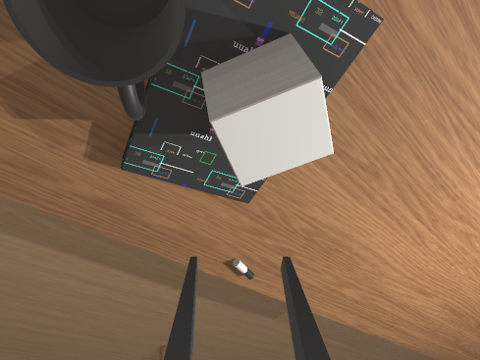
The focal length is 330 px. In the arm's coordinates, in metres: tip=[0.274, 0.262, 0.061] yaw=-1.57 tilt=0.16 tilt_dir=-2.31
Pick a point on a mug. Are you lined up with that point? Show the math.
Mug: pixel (100, 25)
Going straight down, the gripper lands at: (209, 102)
Error right in the image: about -0.070 m
Error up in the image: about 0.052 m
Image right, in the arm's axes = (cos(yaw), sin(yaw)) = (cos(-1.57), sin(-1.57)) = (0.001, -1.000)
Image up, in the arm's axes = (-sin(yaw), cos(yaw)) = (1.000, 0.001)
Move = error right * image right + error up * image up = -0.070 * (0.001, -1.000) + 0.052 * (1.000, 0.001) = (0.052, 0.070) m
Target = tip + move = (0.274, 0.262) + (0.052, 0.070) = (0.326, 0.332) m
Length of the move = sqrt(0.052^2 + 0.070^2) = 0.087 m
Lined up (within 0.02 m)? 0.087 >= 0.02, so no
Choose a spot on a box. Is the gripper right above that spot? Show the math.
Box: pixel (268, 110)
Going straight down, the gripper lands at: (209, 102)
Error right in the image: about 0.027 m
Error up in the image: about 0.030 m, after correcting for the viewing angle (in raw pixels, the point is below the landing spot)
Image right, in the arm's axes = (cos(yaw), sin(yaw)) = (cos(-1.57), sin(-1.57)) = (0.001, -1.000)
Image up, in the arm's axes = (-sin(yaw), cos(yaw)) = (1.000, 0.001)
Move = error right * image right + error up * image up = 0.027 * (0.001, -1.000) + 0.030 * (1.000, 0.001) = (0.030, -0.027) m
Target = tip + move = (0.274, 0.262) + (0.030, -0.027) = (0.304, 0.235) m
Length of the move = sqrt(0.030^2 + (-0.027)^2) = 0.040 m
Lined up (within 0.02 m)? 0.040 >= 0.02, so no
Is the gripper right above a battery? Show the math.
Battery: pixel (243, 269)
Going straight down, the gripper lands at: (209, 102)
Error right in the image: about 0.043 m
Error up in the image: about -0.249 m
Image right, in the arm's axes = (cos(yaw), sin(yaw)) = (cos(-1.57), sin(-1.57)) = (0.001, -1.000)
Image up, in the arm's axes = (-sin(yaw), cos(yaw)) = (1.000, 0.001)
Move = error right * image right + error up * image up = 0.043 * (0.001, -1.000) + (-0.249) * (1.000, 0.001) = (-0.249, -0.043) m
Target = tip + move = (0.274, 0.262) + (-0.249, -0.043) = (0.025, 0.219) m
Length of the move = sqrt((-0.249)^2 + (-0.043)^2) = 0.253 m
Lined up (within 0.02 m)? 0.253 >= 0.02, so no
